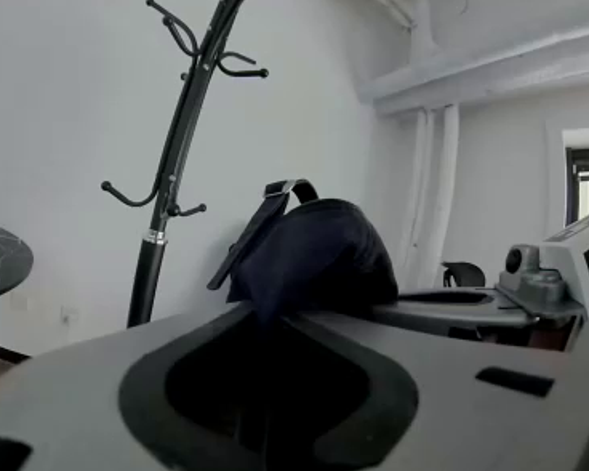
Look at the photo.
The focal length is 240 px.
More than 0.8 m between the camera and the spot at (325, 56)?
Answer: yes
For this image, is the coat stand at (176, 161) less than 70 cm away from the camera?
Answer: yes
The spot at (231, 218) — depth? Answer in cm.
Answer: 115.7 cm
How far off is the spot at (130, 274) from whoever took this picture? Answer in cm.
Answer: 95.4 cm
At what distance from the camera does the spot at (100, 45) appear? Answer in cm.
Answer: 63.8 cm
